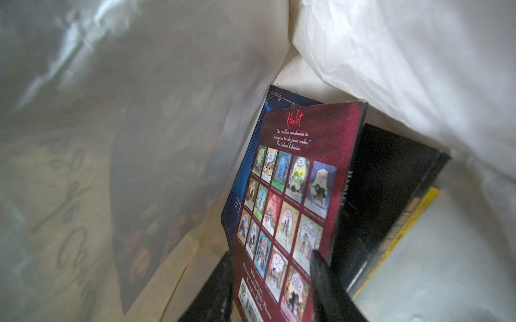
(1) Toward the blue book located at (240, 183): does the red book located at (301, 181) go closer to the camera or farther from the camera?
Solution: Farther
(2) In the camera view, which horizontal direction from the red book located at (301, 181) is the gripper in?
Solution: Left
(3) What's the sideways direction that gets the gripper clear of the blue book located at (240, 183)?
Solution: Right
